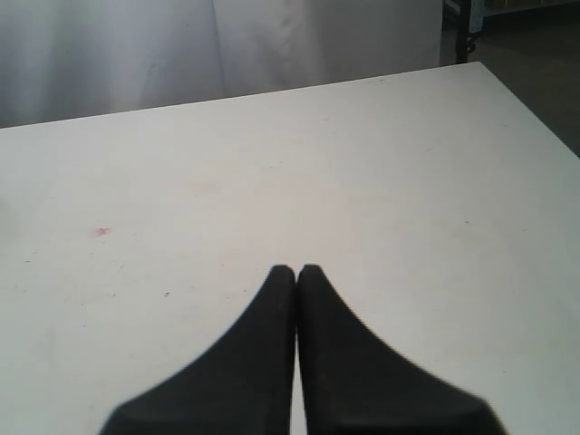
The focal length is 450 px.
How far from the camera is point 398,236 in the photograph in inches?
15.04

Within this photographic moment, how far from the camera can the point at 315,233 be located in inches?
15.76

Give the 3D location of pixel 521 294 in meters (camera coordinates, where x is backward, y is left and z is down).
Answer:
(-0.319, -0.165, 0.068)

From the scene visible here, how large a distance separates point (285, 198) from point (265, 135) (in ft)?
0.452

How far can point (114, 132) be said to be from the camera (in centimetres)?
61.4

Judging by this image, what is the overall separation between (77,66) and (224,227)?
1.782 ft

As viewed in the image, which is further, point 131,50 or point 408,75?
point 131,50

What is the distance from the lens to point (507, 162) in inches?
17.58

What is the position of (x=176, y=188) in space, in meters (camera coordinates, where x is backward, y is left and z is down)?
(-0.487, 0.122, -0.011)

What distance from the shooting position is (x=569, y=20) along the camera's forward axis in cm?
248.1

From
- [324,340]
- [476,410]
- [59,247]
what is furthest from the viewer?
[59,247]

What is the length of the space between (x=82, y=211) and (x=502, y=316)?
15.92 inches

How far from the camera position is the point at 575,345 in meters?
0.283

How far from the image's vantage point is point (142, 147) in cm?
57.1

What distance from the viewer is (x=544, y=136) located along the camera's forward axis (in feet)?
1.564

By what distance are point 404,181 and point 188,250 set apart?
0.718 feet

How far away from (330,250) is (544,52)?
2298mm

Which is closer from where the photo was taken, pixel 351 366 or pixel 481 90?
pixel 351 366

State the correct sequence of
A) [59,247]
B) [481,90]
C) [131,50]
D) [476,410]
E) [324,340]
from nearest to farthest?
[476,410] → [324,340] → [59,247] → [481,90] → [131,50]

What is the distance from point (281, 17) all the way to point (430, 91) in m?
0.299

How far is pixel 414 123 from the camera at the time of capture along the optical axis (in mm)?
533

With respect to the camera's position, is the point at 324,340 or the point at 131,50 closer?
the point at 324,340

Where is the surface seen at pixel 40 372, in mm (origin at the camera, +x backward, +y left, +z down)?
(-320, 176, 123)
